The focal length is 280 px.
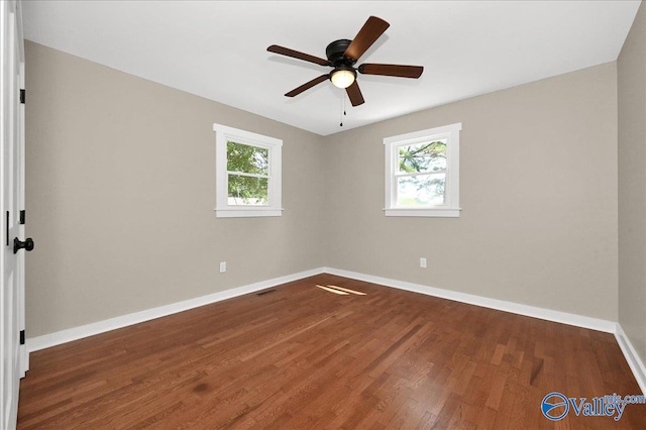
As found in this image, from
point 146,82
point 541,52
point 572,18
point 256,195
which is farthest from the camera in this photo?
point 256,195

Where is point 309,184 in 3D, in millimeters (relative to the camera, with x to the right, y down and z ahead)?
(-241, -543, 4898)

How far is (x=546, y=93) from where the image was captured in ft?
9.71

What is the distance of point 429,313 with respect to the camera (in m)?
3.12

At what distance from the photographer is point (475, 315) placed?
10.0 ft

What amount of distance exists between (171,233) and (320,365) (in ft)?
7.27

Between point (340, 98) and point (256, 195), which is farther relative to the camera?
point (256, 195)

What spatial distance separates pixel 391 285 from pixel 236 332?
8.03ft

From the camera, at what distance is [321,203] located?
202 inches

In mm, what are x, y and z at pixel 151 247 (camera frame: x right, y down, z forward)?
(-1849, 355, 3000)

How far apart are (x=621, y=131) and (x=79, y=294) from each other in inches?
201

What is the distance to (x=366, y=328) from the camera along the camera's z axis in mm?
2723

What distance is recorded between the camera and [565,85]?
285 centimetres

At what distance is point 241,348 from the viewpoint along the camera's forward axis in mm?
2336

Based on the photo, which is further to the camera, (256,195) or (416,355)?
(256,195)

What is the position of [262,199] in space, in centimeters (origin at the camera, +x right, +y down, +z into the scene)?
(-92, -24, 425)

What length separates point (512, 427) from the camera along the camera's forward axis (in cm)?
150

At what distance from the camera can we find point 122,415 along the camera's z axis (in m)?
1.59

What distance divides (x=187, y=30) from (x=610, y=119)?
3.89m

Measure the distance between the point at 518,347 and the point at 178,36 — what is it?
387 cm

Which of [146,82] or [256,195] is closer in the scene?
[146,82]

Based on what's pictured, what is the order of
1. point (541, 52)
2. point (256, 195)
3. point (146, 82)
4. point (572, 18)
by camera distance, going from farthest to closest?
point (256, 195)
point (146, 82)
point (541, 52)
point (572, 18)

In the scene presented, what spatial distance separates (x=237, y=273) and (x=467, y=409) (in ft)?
9.80
